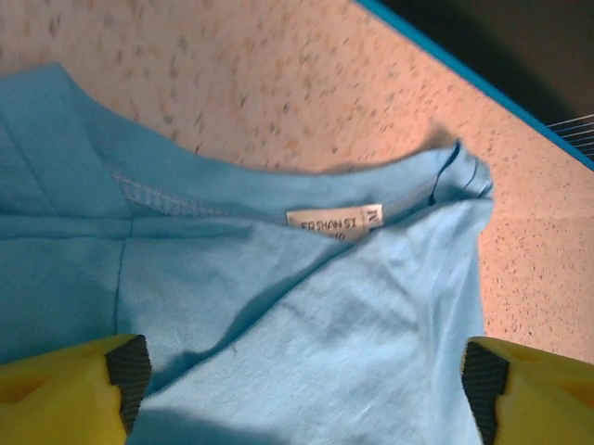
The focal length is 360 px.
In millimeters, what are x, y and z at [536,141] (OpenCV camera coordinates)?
(195, -66, 291)

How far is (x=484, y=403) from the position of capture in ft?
0.28

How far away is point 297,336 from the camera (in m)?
0.14

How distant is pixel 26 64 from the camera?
92 mm

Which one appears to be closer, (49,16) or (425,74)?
(49,16)

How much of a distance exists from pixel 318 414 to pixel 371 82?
15.0 cm

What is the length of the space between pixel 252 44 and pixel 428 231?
0.12m

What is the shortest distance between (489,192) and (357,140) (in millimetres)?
104

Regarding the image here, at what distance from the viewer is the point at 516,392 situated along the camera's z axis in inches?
2.85

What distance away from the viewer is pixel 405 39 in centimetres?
18.9

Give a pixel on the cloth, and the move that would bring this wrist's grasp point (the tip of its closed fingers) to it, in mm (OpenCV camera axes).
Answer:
(325, 324), offset (10, 8, 55)

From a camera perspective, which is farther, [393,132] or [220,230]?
[393,132]

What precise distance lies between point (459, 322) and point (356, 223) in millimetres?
99

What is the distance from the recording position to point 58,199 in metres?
0.09

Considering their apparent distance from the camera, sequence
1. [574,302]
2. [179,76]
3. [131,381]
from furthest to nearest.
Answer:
1. [574,302]
2. [179,76]
3. [131,381]

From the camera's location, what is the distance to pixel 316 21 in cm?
15.3

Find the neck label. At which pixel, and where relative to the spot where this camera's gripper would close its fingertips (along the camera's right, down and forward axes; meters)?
(334,223), offset (0.015, -0.033, 0.061)

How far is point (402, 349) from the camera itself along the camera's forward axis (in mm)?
177

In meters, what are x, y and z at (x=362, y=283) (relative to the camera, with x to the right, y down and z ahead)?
(0.029, 0.027, 0.162)
